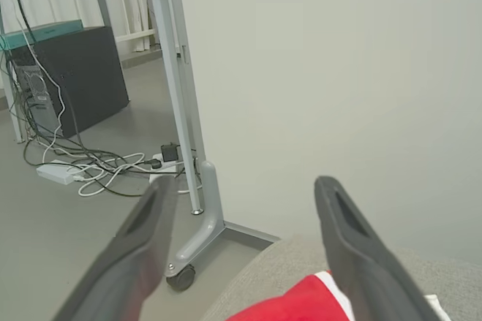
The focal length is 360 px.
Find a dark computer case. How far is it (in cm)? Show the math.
Position in the image: (78, 56)
Endpoints: (24, 97), (122, 70)
Size in the image = sqrt((122 - 24)**2 + (97 - 70)**2) = 102 px
Actual size ~ 49.0 cm
Depth = focal length * actual size / size in the image = 360 * 49.0 / 102 = 172.9 cm
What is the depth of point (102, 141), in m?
1.63
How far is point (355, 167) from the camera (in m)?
0.66
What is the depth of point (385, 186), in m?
0.64
